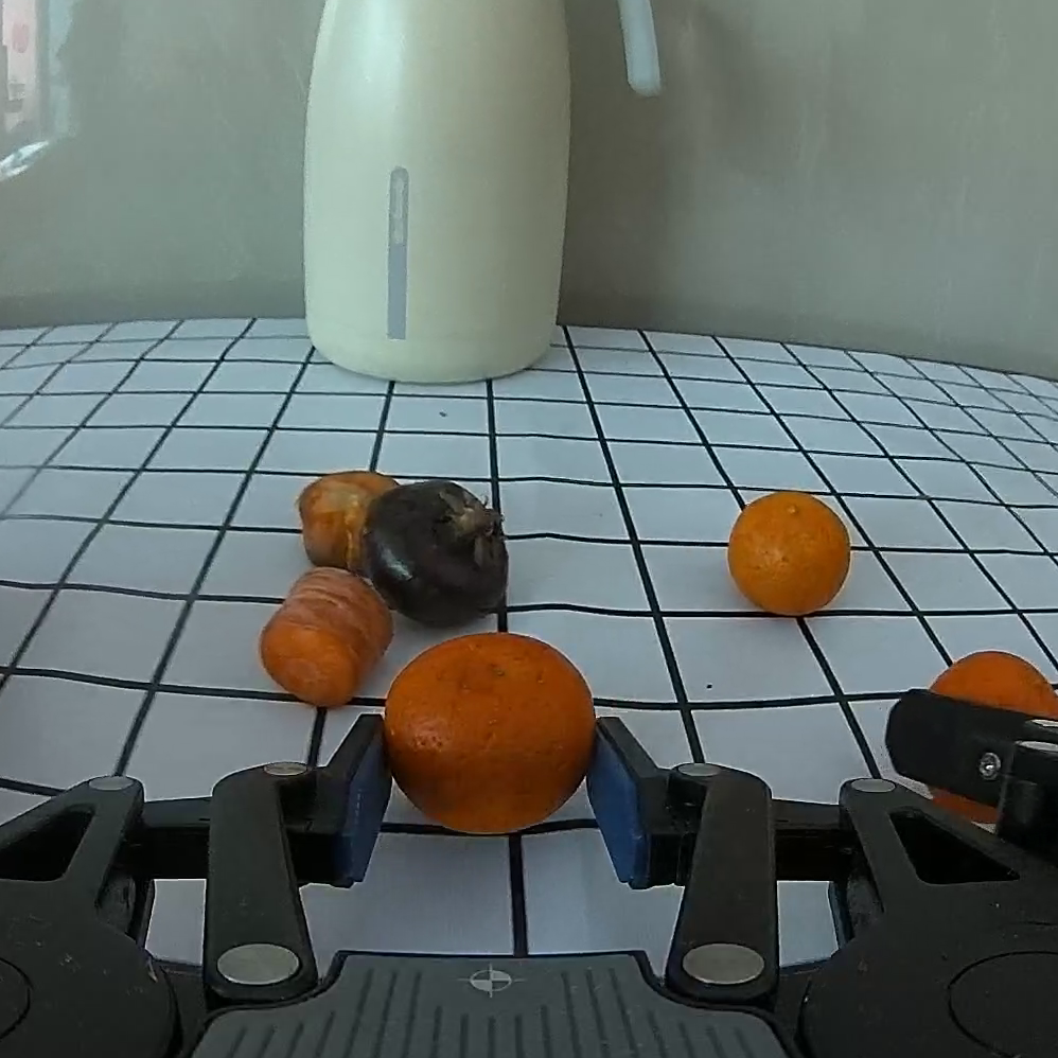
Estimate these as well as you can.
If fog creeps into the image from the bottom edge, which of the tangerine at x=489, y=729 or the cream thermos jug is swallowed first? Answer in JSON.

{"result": "the tangerine"}

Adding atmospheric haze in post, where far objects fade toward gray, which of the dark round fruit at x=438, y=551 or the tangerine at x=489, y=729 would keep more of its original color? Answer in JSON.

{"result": "the tangerine"}

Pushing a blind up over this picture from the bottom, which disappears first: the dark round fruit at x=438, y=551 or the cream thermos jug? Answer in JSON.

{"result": "the dark round fruit"}

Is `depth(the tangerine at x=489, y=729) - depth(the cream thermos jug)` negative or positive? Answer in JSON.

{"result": "negative"}

